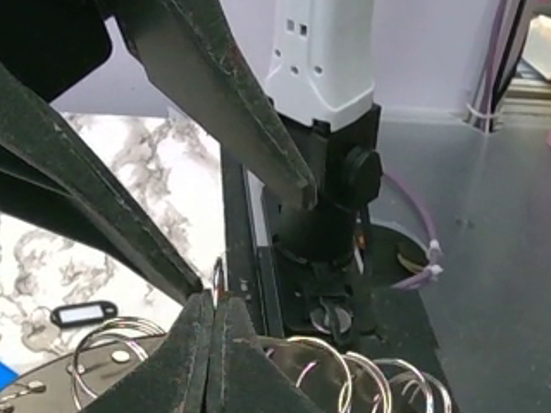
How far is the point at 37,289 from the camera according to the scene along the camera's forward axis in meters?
0.501

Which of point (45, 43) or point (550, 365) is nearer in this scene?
point (45, 43)

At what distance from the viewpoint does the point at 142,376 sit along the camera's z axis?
0.098 meters

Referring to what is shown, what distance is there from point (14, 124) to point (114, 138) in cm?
58.8

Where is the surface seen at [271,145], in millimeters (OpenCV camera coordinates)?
(-1, -14, 160)

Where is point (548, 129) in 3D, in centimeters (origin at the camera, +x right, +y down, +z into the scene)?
(33.5, -9.4, 84.7)

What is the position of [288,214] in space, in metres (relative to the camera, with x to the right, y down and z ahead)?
(0.010, 0.007, 0.546)

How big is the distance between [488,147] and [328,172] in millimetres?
380

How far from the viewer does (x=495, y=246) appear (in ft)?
2.031

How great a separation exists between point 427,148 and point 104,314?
1.417 feet

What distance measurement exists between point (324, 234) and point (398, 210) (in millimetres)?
147

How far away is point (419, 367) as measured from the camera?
0.479 meters

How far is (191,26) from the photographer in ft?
0.490

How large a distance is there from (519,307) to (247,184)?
0.272 metres

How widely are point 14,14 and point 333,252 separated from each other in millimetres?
398

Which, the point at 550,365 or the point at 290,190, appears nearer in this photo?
the point at 290,190

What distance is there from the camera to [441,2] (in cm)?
77.3

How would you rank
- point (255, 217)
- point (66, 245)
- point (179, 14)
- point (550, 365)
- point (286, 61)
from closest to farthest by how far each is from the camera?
point (179, 14) < point (286, 61) < point (550, 365) < point (66, 245) < point (255, 217)

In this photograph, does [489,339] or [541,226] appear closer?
[489,339]

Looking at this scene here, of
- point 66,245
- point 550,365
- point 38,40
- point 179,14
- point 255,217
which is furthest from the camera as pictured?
point 255,217

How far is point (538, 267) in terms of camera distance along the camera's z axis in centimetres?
60.1

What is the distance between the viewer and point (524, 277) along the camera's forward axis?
586 millimetres

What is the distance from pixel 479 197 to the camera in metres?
0.691
